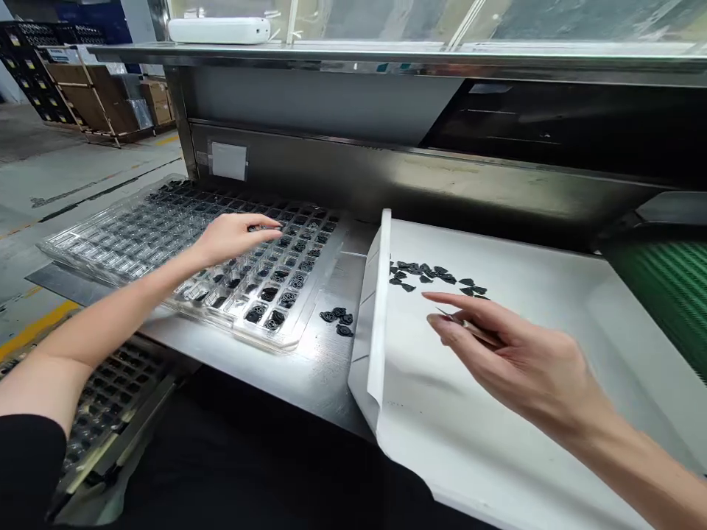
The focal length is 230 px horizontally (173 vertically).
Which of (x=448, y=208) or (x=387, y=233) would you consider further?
(x=448, y=208)

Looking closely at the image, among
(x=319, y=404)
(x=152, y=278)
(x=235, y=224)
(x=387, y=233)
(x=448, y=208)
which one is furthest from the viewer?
(x=448, y=208)

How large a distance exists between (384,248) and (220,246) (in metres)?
0.255

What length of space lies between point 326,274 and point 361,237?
6.41 inches

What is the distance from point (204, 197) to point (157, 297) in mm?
405

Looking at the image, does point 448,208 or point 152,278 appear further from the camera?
point 448,208

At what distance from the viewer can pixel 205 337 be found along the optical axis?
0.303 meters

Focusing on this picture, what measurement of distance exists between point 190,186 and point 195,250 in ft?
1.395

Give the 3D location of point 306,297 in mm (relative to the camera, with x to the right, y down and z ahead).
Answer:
(-74, 72, 397)

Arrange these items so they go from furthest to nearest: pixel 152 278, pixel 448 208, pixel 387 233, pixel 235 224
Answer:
pixel 448 208
pixel 387 233
pixel 235 224
pixel 152 278

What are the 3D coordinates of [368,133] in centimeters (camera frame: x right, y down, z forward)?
(2.4, -31.7, 47.0)

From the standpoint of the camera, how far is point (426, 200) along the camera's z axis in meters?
0.580

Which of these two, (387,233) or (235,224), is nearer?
(235,224)

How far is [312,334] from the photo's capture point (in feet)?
1.251

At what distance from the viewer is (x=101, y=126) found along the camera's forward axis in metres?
1.461

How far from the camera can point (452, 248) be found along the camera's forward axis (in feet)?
1.992

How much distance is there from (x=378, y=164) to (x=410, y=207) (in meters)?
0.140

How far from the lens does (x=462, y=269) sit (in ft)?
1.947

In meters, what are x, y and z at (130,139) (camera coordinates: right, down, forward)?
(-2.403, -1.987, 1.836)

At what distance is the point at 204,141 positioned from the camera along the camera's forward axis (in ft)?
1.474

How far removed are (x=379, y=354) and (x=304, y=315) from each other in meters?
0.134

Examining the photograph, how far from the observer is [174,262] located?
238mm

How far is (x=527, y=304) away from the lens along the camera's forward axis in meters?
0.581
